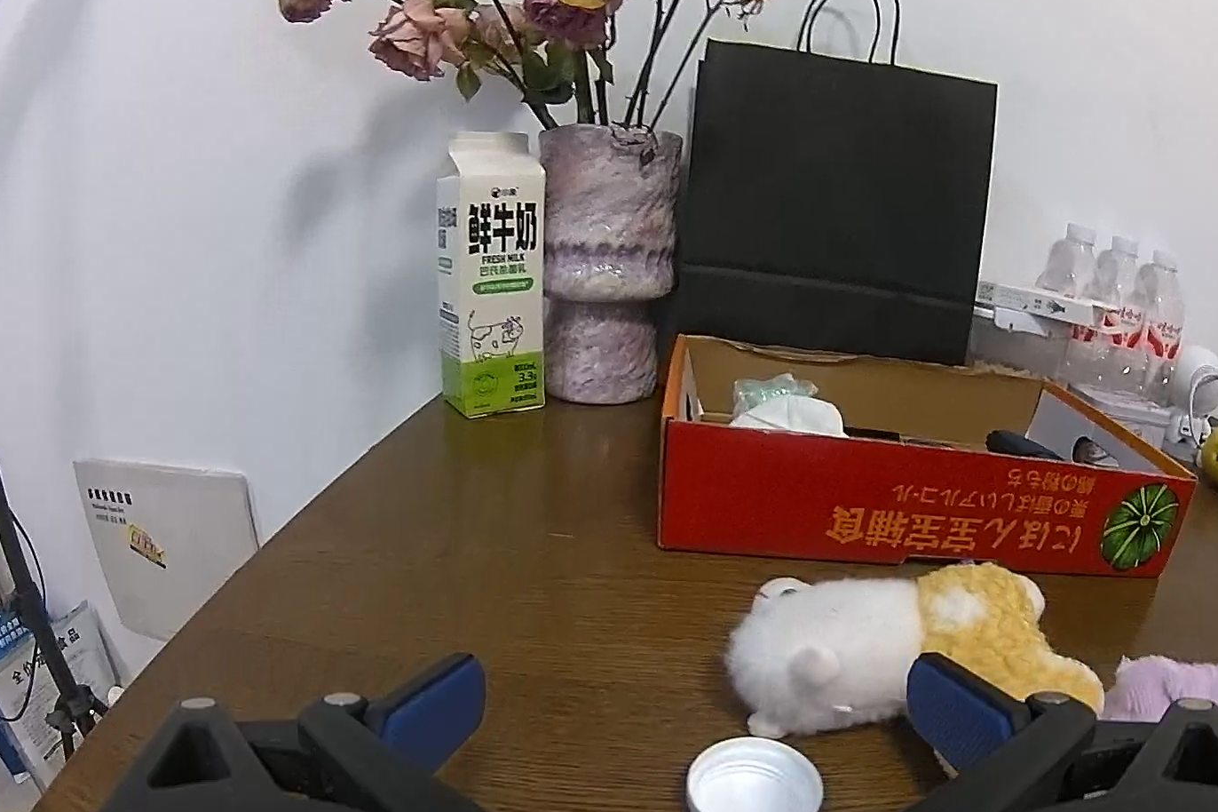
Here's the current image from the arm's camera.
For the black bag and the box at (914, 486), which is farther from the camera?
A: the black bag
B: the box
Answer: A
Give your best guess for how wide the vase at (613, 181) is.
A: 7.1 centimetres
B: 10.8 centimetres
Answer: B
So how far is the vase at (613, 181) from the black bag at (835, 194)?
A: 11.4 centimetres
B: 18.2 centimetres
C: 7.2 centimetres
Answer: B
